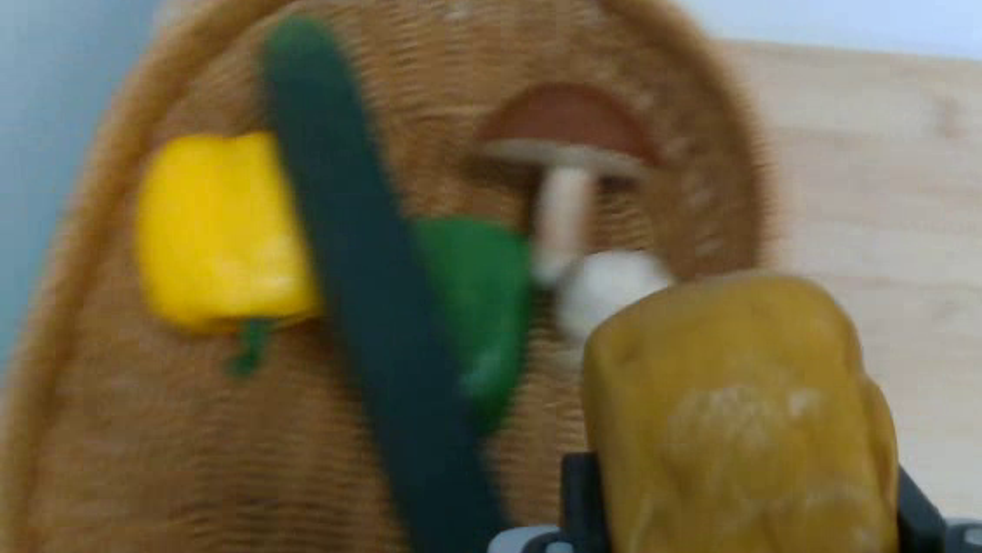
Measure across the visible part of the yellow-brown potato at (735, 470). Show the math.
True size: about 4.5 cm
Edge pixels: (602, 477), (897, 463)
Size in pixels = sqrt((897 - 602)^2 + (477 - 463)^2) = 295 px
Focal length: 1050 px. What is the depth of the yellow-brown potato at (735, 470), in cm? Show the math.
Depth = focal length * true size / size in pixels = 1050 * 4.5 / 295 = 16.0 cm
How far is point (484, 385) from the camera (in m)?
0.39
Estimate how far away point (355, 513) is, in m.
0.42
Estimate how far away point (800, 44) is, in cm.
46.6
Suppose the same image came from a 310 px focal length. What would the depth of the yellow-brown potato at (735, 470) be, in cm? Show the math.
Depth = focal length * true size / size in pixels = 310 * 4.5 / 295 = 4.7 cm
